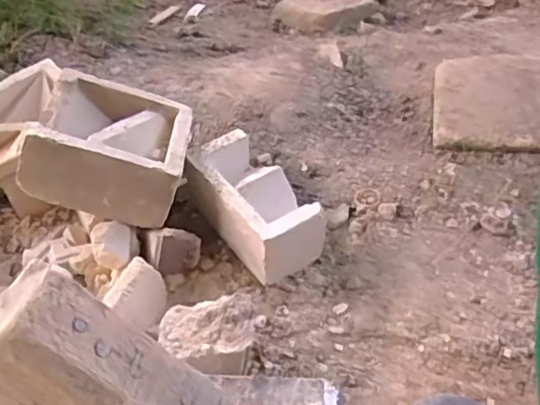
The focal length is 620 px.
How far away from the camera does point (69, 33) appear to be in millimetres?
1232

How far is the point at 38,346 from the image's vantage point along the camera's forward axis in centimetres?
30.0

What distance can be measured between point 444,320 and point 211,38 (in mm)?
933

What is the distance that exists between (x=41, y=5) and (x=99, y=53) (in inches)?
7.81

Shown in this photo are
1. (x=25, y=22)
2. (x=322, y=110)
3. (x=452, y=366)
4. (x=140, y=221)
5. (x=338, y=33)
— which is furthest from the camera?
(x=338, y=33)

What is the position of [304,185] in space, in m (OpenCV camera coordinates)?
(0.052, -0.026, 0.948)

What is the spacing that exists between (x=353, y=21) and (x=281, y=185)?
2.485 ft

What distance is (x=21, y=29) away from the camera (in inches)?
49.51

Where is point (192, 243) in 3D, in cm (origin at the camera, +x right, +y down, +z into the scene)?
(-10.4, 5.4, 82.4)

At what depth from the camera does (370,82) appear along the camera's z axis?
112.3 cm

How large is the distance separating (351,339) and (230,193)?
24.1 cm

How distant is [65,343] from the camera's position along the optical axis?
1.011 ft

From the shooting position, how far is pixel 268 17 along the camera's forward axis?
5.378 ft

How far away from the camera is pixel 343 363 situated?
2.478ft

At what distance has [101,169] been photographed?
77.4 cm

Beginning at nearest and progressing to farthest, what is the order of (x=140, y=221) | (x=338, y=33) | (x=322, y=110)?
1. (x=140, y=221)
2. (x=322, y=110)
3. (x=338, y=33)

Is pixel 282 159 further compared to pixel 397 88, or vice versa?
pixel 397 88

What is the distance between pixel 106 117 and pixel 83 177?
0.146 metres

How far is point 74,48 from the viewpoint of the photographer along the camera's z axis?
120.1cm

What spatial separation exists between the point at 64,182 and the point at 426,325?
494 mm

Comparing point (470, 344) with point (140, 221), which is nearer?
point (470, 344)

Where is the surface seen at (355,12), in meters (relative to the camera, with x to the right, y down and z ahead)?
(0.203, -0.453, 1.475)

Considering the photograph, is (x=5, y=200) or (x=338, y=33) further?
(x=338, y=33)
